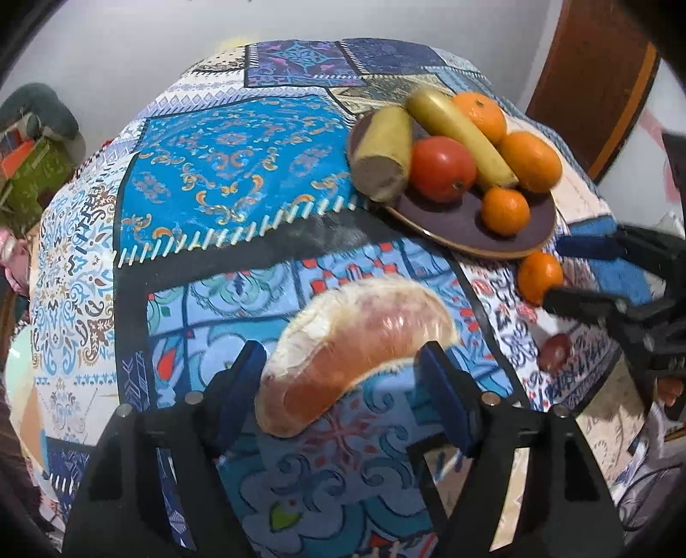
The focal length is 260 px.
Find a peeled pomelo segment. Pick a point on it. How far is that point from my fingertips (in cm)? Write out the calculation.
Where the fingertips would meet: pixel (343, 345), depth ~ 13.1 cm
Peeled pomelo segment: pixel (356, 348), depth ~ 11.5 cm
Ahead = object depth - fingertip depth = 11.5 - 13.1 = -1.6 cm
Right of the fingertips ~ 0.6 cm
Down from the fingertips ~ -0.3 cm
Total distance = sqrt(ahead**2 + right**2 + down**2) = sqrt((-1.6)**2 + 0.6**2 + (-0.3)**2) = 1.7 cm
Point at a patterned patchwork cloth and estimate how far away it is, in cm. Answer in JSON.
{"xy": [232, 172], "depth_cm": 18.4}
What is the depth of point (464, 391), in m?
0.077
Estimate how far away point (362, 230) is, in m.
0.164
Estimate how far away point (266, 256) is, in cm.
15.3
